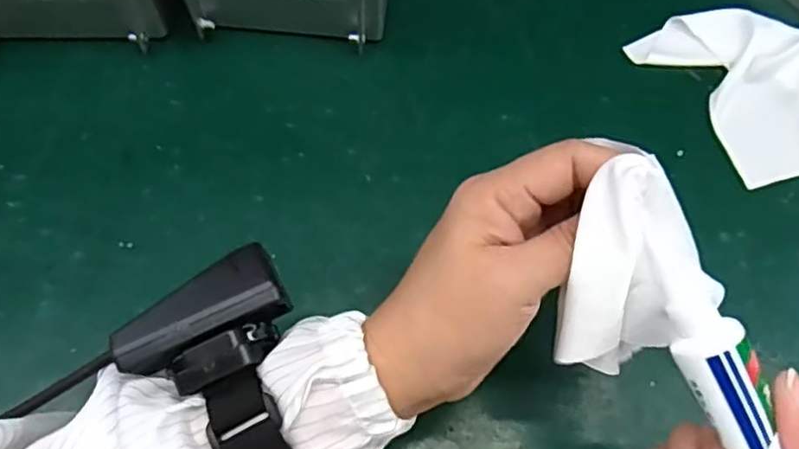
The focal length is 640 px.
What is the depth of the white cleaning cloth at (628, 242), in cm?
23.7
